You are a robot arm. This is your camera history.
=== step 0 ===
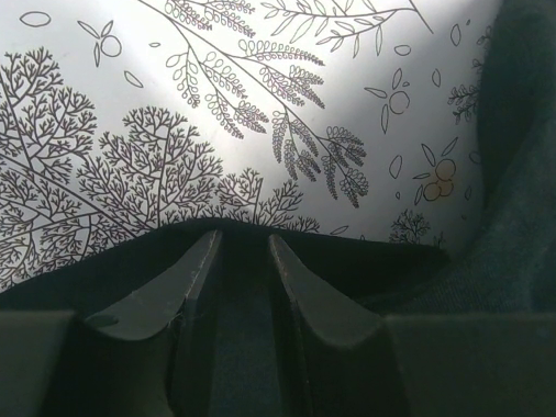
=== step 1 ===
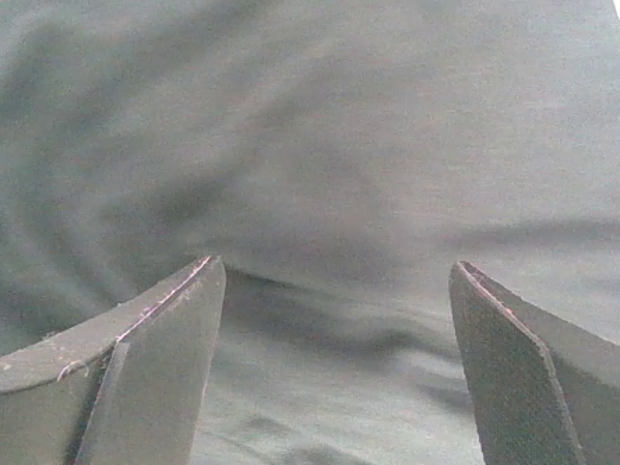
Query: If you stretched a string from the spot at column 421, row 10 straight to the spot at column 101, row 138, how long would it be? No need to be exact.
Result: Approximately 4 inches.
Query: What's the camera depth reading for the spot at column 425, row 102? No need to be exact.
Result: Approximately 7 inches.
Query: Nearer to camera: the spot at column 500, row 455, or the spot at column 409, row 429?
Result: The spot at column 500, row 455.
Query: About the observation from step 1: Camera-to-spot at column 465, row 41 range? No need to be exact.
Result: Approximately 6 inches.
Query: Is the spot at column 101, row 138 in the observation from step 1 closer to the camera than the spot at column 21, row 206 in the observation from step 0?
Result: No.
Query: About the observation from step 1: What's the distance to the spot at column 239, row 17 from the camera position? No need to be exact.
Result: Approximately 6 inches.
